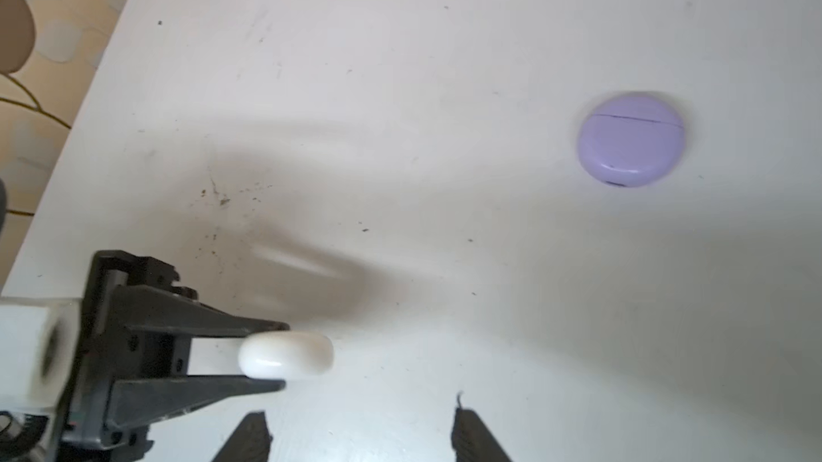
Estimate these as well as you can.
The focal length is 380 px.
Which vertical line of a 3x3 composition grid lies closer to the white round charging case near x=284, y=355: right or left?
Left
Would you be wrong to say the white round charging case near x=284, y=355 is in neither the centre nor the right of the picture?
No
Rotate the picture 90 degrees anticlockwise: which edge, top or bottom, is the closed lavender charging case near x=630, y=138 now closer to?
Top
